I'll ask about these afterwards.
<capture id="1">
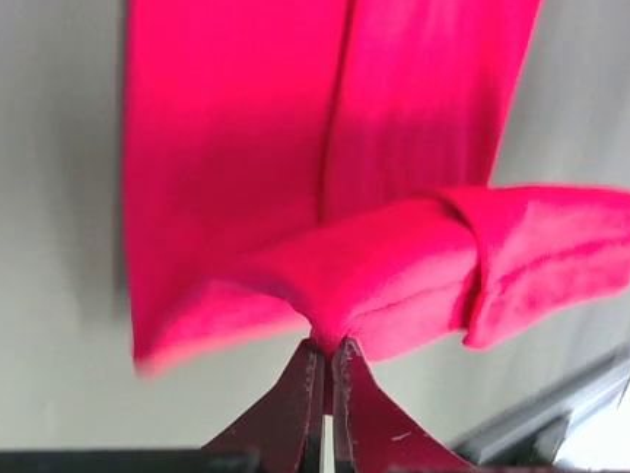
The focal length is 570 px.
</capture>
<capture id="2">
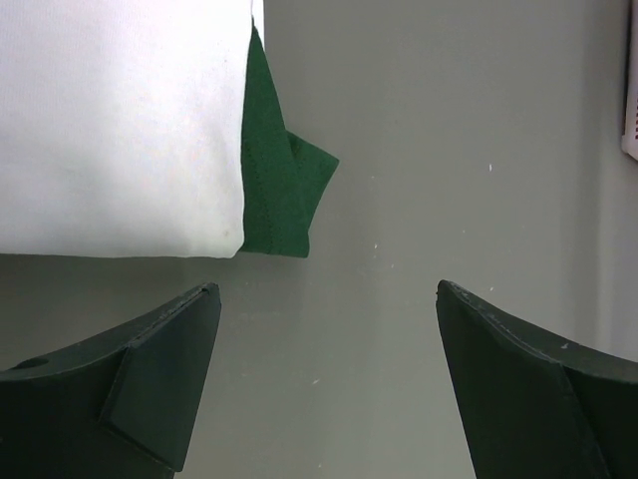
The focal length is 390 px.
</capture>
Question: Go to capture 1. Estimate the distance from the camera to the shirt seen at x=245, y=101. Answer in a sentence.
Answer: The z-distance from the camera to the shirt seen at x=245, y=101 is 0.200 meters.

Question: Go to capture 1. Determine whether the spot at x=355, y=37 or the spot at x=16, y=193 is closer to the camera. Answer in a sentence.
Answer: Between the spot at x=355, y=37 and the spot at x=16, y=193, the one that comes first in depth is the spot at x=16, y=193.

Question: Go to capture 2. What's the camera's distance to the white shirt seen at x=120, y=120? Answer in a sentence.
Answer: Seen from the camera, the white shirt seen at x=120, y=120 lies at a depth of 0.136 meters.

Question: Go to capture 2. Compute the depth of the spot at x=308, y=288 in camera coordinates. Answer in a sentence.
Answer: The picture puts the spot at x=308, y=288 at a depth of 0.224 meters.

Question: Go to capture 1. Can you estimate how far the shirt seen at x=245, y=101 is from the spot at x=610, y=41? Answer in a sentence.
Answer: The estimated distance from the shirt seen at x=245, y=101 to the spot at x=610, y=41 is 0.278 meters.

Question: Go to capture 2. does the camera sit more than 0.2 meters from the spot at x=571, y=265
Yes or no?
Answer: yes

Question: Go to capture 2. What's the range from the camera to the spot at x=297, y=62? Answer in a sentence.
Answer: The spot at x=297, y=62 is at a depth of 0.218 meters.

